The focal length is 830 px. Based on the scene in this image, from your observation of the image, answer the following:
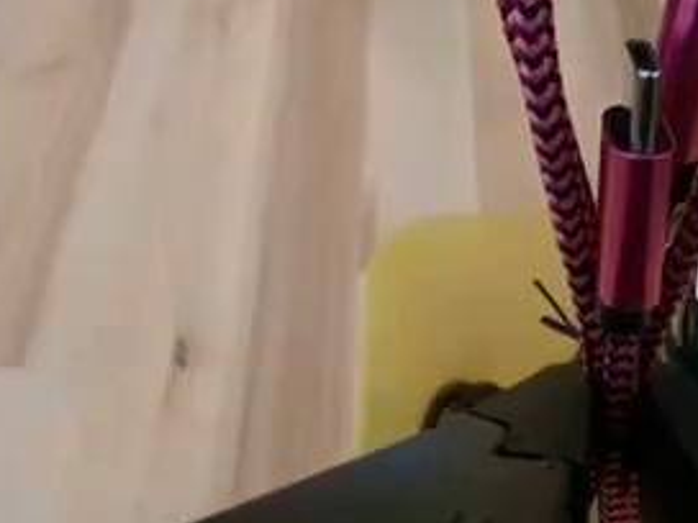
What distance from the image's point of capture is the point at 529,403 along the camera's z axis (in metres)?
0.09

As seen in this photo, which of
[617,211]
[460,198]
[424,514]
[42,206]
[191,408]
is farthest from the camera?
[42,206]

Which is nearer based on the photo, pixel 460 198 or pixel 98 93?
pixel 460 198

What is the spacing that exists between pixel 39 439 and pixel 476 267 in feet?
0.50

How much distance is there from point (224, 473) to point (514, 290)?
106 mm

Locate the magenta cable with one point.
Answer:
[635,224]

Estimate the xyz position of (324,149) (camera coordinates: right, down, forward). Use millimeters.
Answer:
(-8, -45, 340)

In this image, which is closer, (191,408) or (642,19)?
(191,408)

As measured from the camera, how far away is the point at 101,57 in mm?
397

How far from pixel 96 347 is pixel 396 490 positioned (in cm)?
25.4

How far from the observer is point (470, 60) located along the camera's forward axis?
35.7cm

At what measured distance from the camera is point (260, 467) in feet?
0.87

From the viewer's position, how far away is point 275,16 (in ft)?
1.29

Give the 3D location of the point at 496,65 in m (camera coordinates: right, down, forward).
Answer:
(0.064, -0.085, 0.352)

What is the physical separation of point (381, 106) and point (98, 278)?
0.13m

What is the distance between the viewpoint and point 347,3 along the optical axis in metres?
0.39

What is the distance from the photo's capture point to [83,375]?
0.979ft

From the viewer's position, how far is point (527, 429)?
0.08 m
